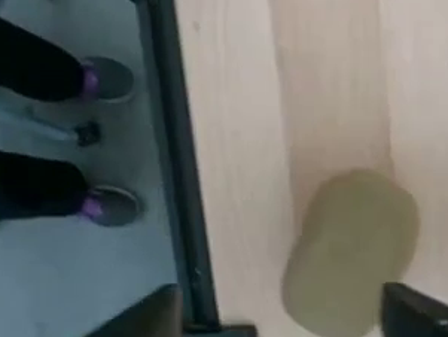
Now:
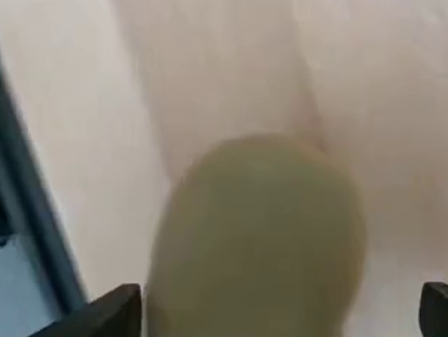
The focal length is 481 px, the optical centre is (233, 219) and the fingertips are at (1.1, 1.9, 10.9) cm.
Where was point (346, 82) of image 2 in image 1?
[411, 140]
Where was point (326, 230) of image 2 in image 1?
[395, 233]
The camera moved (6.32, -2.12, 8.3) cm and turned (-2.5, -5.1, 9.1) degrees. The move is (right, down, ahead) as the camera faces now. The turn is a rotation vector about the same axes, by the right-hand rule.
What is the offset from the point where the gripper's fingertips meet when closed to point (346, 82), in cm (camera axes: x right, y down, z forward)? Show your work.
Same point in image 1: (411, 140)
Lens distortion: small
Without the rotation = (411, 140) rotated by (2.5, 5.1, -9.1) degrees = (446, 83)
Shift in x = 446 - 346 = 100 px
Pixels from centre = 446 - 233 = 213 px
Depth = (focal length * move right - pixels from centre * move ahead) / shift = (481 * 6.32 - 213 * 8.3) / 100 = (3039.92 - 1767.9) / 100 = 1272.02 / 100 = 12.7 cm
Right of the camera = (x - centre x) * depth / focal length = (346 - 233) * 12.7 / 481 = 3.0 cm
Down from the camera = (y - centre y) * depth / focal length = (82 - 219) * 12.7 / 481 = -3.6 cm
From the fingertips = (right, down, depth) - fingertips = (3.0, -3.6, 12.7) - (1.1, 1.9, 10.9) = (1.9, -5.5, 1.8) cm
Between the fingers? no
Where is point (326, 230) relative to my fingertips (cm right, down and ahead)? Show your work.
Same point in image 1: (395, 233)
Lens distortion: small
Without the rotation = (395, 233) rotated by (2.5, 5.1, -9.1) degrees = (443, 182)
Shift in x = 443 - 326 = 117 px
Pixels from centre = 443 - 233 = 210 px
Depth = (focal length * move right - pixels from centre * move ahead) / shift = (481 * 6.32 - 210 * 8.3) / 117 = (3039.92 - 1743) / 117 = 1296.92 / 117 = 11.1 cm
Right of the camera = (x - centre x) * depth / focal length = (326 - 233) * 11.1 / 481 = 2.1 cm
Down from the camera = (y - centre y) * depth / focal length = (230 - 219) * 11.1 / 481 = 0.3 cm
From the fingertips = (right, down, depth) - fingertips = (2.1, 0.3, 11.1) - (1.1, 1.9, 10.9) = (1.0, -1.6, 0.2) cm
Between the fingers? maybe
